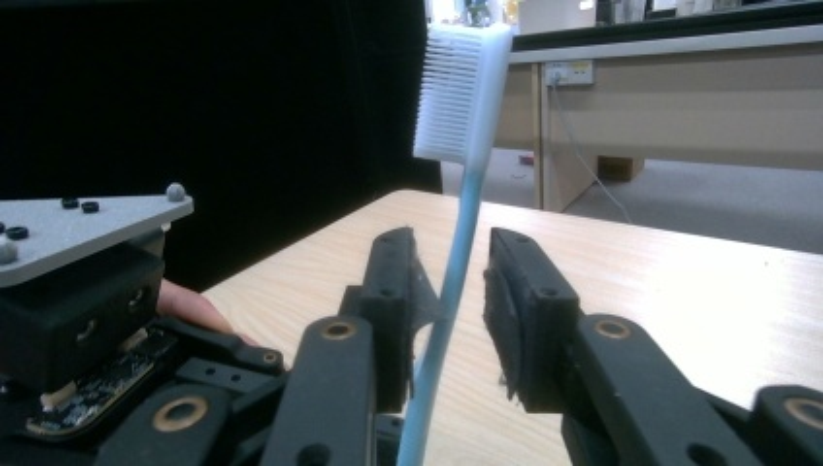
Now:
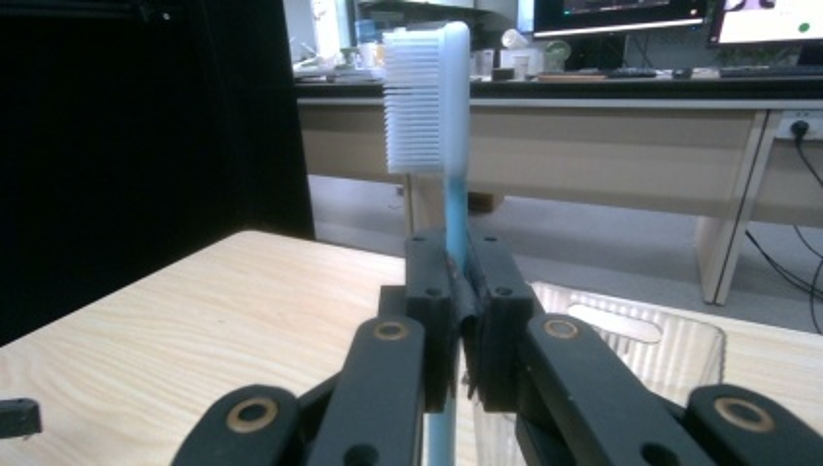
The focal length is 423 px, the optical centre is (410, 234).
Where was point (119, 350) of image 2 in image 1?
[305, 301]
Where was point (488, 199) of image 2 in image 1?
[627, 165]
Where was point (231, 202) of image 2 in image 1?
[362, 170]
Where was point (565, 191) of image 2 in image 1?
[739, 152]
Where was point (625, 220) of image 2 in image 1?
[813, 189]
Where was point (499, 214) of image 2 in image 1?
[639, 183]
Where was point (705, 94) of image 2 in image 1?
out of view
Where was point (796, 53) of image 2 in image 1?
out of view
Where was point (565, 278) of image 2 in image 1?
hidden
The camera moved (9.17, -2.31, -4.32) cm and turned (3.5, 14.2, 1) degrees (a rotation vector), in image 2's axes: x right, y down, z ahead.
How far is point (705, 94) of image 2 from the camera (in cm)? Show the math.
Same point in image 1: out of view, so can't triangulate
Depth ≈ 92.9 cm
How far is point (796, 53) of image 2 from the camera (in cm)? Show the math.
Same point in image 1: out of view, so can't triangulate
Depth ≈ 138.7 cm
